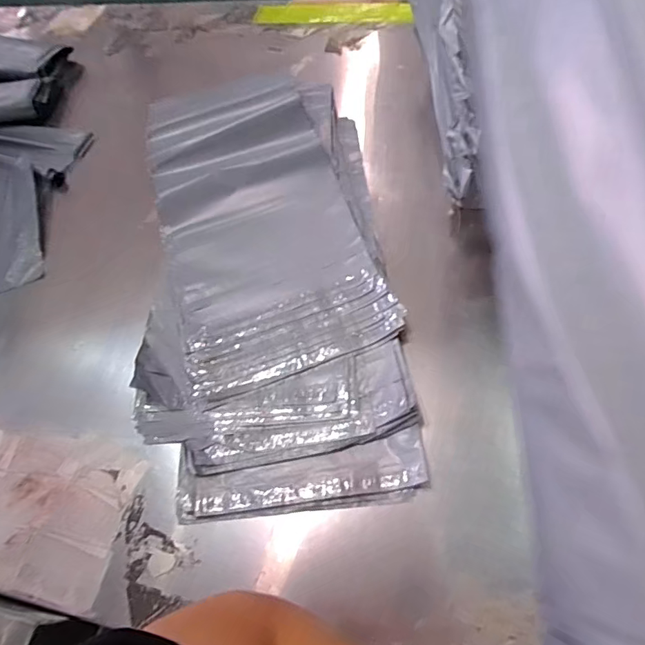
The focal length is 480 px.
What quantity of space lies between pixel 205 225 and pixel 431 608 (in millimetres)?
630

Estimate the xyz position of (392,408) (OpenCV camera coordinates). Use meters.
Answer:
(0.095, 0.115, 0.648)

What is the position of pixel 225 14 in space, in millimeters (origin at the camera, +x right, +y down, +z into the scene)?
(-250, -799, 1235)

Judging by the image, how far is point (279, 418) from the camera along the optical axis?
26.06 inches

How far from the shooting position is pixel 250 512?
618 mm

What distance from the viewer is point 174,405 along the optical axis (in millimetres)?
673

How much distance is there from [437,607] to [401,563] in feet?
0.20

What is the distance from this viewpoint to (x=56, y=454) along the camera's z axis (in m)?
0.64

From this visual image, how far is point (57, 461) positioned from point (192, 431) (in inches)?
7.12

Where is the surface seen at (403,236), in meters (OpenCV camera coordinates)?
(0.134, -0.143, 0.792)

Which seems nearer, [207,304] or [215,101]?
[207,304]

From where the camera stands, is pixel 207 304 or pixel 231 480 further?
pixel 207 304

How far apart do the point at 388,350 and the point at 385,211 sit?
0.889ft

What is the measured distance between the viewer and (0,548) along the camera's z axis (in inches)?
24.19

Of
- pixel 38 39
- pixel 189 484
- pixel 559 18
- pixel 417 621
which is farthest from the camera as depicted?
pixel 38 39

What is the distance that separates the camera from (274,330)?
0.73 metres

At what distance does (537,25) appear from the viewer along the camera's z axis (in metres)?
0.22

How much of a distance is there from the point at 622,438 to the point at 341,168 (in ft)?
2.52

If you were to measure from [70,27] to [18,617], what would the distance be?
1.38m

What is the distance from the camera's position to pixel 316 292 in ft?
2.47

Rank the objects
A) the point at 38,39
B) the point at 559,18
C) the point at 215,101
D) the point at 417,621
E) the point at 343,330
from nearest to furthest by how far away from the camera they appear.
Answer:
the point at 559,18 < the point at 417,621 < the point at 343,330 < the point at 215,101 < the point at 38,39

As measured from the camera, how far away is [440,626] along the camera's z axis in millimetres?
550

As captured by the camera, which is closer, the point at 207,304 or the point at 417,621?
the point at 417,621
